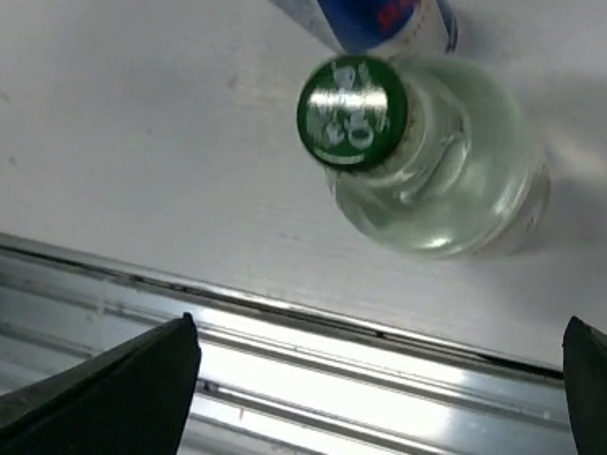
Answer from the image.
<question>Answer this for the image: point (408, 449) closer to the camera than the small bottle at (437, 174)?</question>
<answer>No</answer>
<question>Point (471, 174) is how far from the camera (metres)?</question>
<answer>0.166 metres</answer>
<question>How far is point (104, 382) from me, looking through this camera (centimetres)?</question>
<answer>11.0 centimetres</answer>
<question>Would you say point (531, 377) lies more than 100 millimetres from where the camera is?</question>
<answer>Yes</answer>
